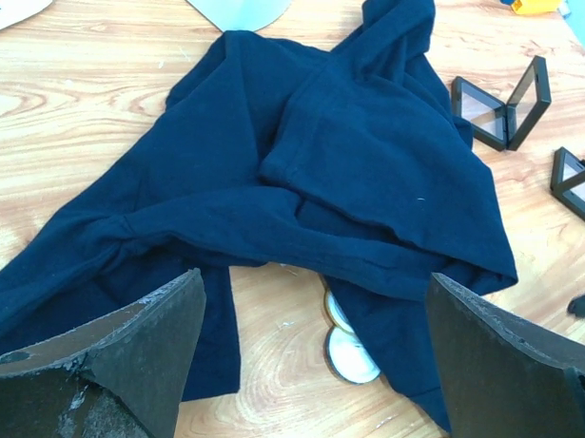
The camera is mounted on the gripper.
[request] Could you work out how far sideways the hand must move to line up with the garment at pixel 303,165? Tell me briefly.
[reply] About 8 mm to the left.
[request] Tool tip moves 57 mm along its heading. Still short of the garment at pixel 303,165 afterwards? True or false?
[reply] true
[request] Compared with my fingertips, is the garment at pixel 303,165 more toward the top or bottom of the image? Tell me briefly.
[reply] The garment at pixel 303,165 is nearer the top of the image than the fingertips.
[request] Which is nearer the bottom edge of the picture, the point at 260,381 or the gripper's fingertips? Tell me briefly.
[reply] The point at 260,381 is nearer the bottom of the picture than the gripper's fingertips.
